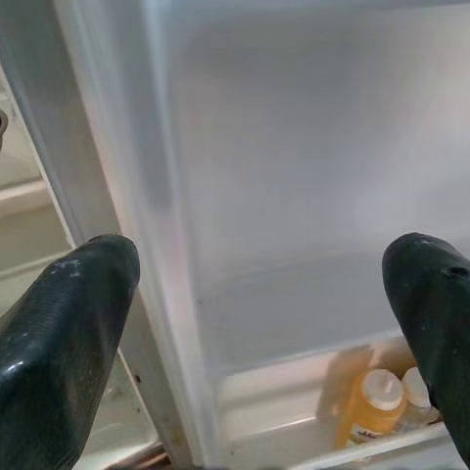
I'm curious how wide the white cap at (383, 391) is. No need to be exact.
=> 2 inches
